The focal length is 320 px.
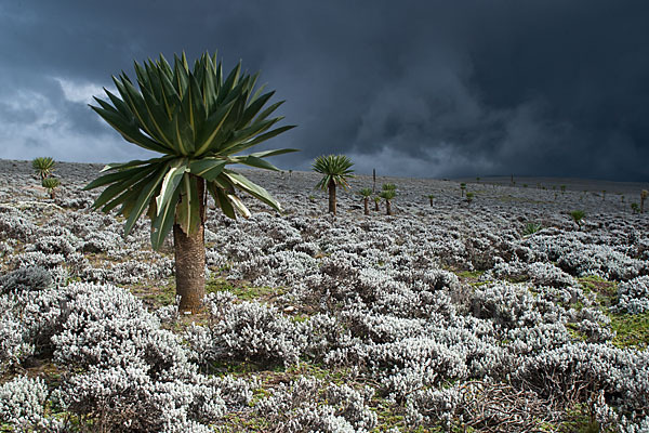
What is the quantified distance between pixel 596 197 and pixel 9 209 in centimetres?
6651

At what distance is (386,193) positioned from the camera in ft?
71.7

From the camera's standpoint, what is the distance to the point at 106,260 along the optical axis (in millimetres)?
8438

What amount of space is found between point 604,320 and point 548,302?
0.75 metres

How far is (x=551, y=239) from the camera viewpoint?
11492mm

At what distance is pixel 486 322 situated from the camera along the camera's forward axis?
5.10 metres

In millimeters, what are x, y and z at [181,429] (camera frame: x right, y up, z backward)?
(-1158, -1718, -2623)

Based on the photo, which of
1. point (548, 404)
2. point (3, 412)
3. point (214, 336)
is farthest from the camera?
point (214, 336)

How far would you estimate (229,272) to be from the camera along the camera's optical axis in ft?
25.5

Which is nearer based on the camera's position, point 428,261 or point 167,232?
point 167,232

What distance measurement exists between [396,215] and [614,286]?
15.0m

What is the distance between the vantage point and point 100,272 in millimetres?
6930

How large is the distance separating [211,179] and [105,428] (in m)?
2.70

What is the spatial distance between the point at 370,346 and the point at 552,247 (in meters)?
8.75

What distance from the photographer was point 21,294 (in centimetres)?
513

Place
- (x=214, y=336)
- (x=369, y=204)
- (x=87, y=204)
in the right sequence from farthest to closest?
1. (x=369, y=204)
2. (x=87, y=204)
3. (x=214, y=336)

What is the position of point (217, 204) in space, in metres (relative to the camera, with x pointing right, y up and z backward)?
(-1.78, 0.21, -5.42)

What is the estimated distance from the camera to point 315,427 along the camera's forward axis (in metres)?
2.77

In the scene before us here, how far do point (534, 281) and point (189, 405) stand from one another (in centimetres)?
722

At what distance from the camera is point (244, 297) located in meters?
6.33

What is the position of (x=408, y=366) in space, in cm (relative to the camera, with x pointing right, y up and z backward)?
(98, -175, -380)

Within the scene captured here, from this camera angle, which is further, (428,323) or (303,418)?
(428,323)

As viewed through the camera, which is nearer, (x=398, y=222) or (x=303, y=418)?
(x=303, y=418)
